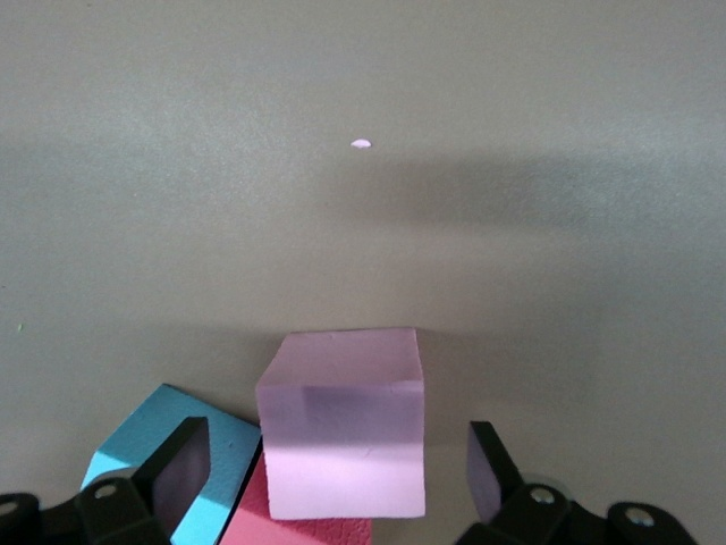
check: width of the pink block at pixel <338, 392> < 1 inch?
Nope.
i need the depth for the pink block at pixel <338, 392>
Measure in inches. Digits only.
6.4
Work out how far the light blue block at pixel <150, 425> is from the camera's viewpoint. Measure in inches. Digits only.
7.8
